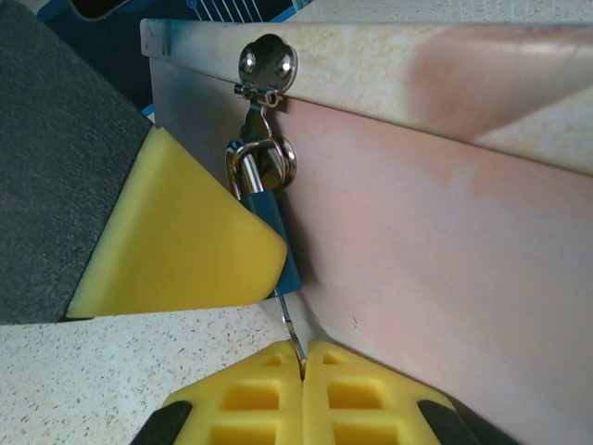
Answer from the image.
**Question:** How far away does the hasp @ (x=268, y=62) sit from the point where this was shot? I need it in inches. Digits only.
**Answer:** 3.0

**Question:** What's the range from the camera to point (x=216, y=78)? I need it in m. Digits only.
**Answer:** 0.099

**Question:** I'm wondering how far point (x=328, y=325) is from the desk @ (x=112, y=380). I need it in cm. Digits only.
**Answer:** 22.6

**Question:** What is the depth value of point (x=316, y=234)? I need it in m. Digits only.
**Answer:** 0.083

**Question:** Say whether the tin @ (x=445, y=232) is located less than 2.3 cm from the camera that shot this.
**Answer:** No.

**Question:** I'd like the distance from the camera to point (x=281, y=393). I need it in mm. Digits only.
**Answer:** 68

